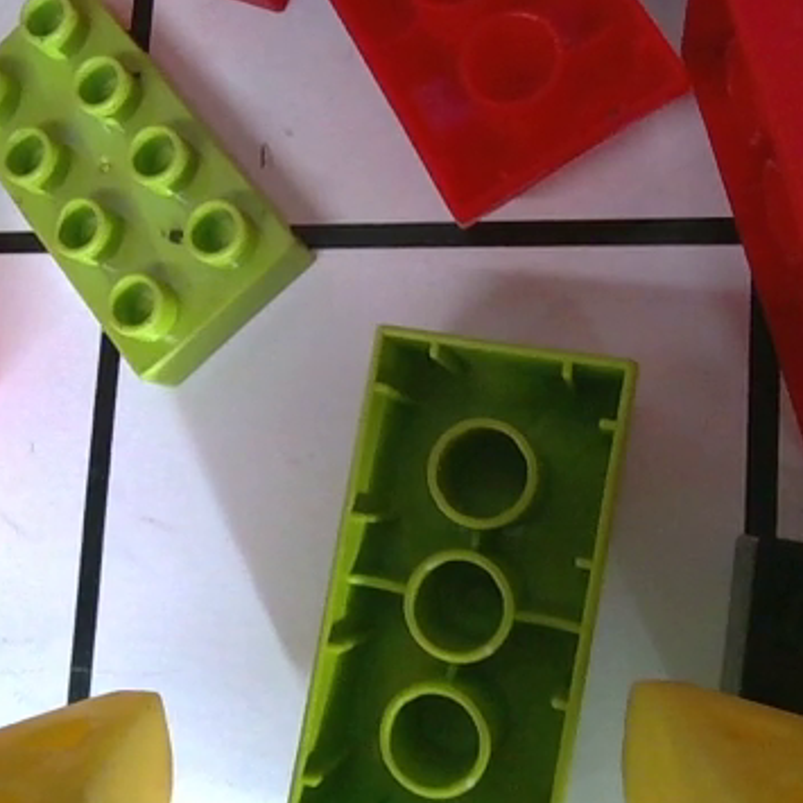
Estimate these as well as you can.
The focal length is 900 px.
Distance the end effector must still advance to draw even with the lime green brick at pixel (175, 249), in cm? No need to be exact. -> 6 centimetres.
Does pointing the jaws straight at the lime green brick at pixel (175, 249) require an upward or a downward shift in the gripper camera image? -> Up.
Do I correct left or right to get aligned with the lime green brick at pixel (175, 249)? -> Left.
